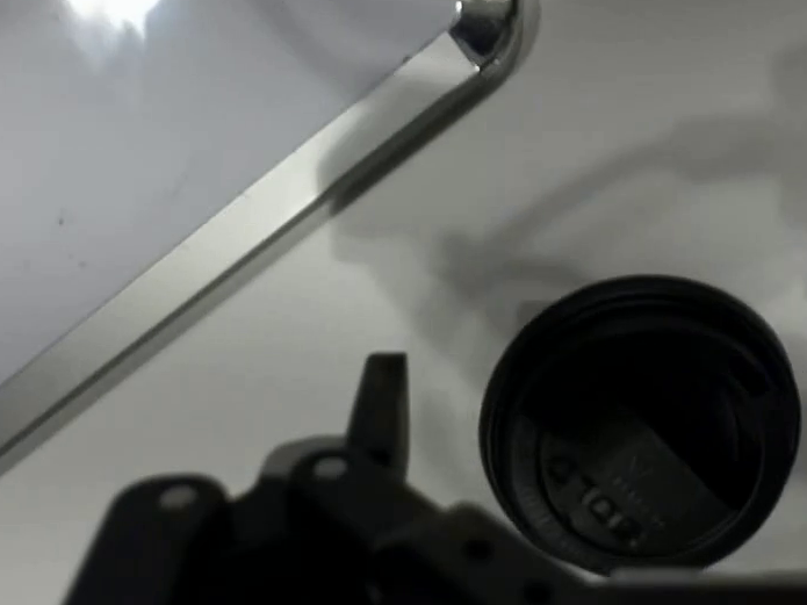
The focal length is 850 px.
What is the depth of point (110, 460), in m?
0.228
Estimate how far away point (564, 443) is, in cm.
20.1
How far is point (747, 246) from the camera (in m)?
0.209
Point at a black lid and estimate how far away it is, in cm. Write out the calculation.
Pixel: (640, 401)
Edge pixels: (481, 434), (798, 412)
Apparent size = √((798 - 481)² + (434 - 412)²) = 318 px
Real size ≈ 7.7 cm
Distance = focal length · real size / apparent size = 850 · 7.7 / 318 = 20.6 cm
